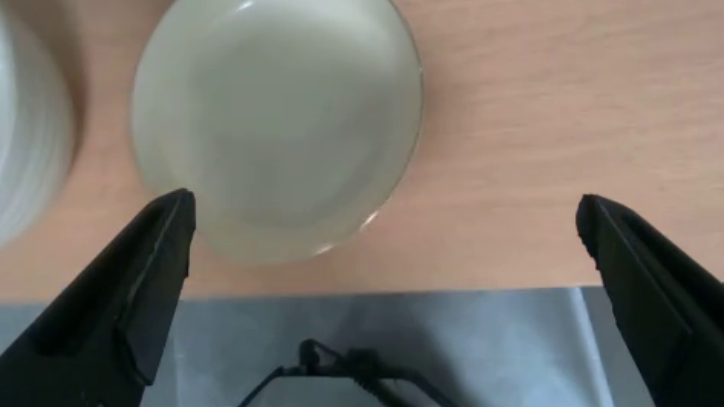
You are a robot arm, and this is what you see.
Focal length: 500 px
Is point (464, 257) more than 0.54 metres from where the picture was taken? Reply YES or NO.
NO

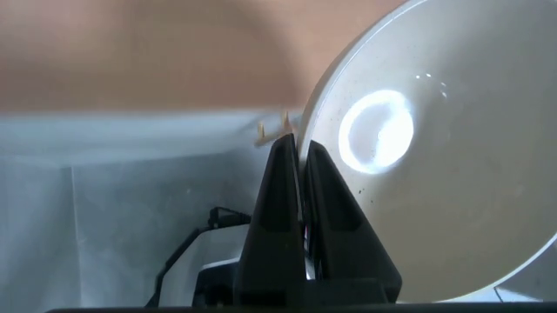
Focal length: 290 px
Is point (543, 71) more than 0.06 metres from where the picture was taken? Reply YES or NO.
YES

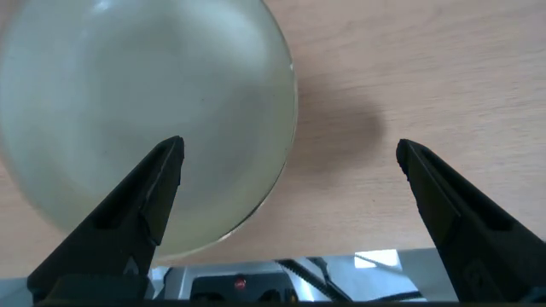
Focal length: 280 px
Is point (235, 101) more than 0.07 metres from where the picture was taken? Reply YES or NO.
YES

